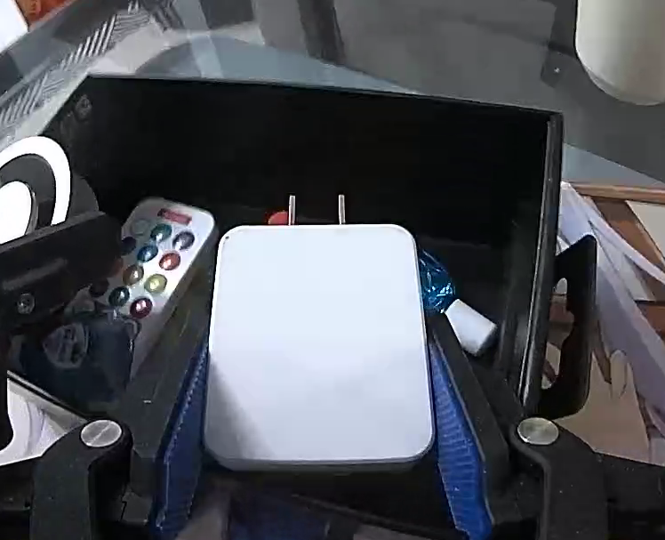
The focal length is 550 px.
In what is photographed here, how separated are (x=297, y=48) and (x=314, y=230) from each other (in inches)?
9.57

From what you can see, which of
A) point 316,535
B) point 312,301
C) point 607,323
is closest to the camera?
point 312,301

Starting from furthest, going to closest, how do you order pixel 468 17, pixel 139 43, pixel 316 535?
1. pixel 139 43
2. pixel 468 17
3. pixel 316 535

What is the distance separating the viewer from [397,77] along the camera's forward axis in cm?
28.7

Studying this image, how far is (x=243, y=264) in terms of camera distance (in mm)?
114

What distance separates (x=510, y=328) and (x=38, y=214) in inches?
5.66

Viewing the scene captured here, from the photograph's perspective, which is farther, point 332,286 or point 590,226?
point 590,226

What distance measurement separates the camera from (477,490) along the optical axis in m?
0.07

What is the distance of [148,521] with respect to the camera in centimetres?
6.6

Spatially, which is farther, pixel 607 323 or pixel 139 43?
pixel 139 43

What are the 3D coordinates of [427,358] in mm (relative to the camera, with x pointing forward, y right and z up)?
(107, 19, -18)

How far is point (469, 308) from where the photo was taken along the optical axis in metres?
0.17

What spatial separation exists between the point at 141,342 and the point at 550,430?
13.8 centimetres

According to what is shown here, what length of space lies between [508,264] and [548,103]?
11.5 cm

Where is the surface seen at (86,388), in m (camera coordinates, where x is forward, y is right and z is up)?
(0.151, -0.074, -0.038)

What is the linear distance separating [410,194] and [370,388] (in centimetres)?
10.0

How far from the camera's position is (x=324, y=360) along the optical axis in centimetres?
10.5

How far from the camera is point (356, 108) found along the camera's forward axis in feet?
0.54

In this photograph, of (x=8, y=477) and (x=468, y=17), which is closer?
(x=8, y=477)

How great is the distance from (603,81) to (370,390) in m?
0.23

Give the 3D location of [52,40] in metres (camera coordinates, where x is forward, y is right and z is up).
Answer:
(0.381, -0.234, 0.185)

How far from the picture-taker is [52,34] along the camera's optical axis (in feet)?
1.26

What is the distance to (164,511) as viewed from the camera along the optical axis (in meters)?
0.07
